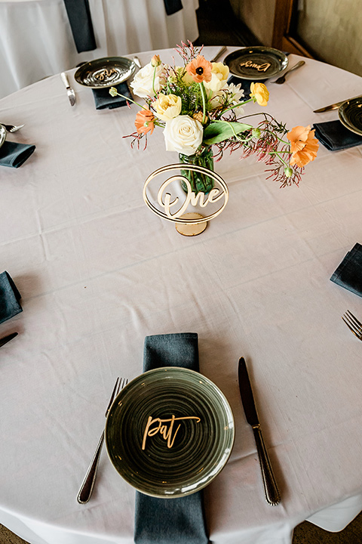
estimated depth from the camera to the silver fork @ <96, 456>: 36.0 inches.
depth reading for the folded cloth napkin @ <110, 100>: 59.7 inches.
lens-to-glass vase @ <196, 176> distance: 46.8 inches.
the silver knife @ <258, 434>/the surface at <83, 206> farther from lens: The surface at <83, 206>.
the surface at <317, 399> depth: 37.7 inches.
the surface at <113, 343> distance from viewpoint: 41.6 inches.
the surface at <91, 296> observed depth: 44.3 inches.
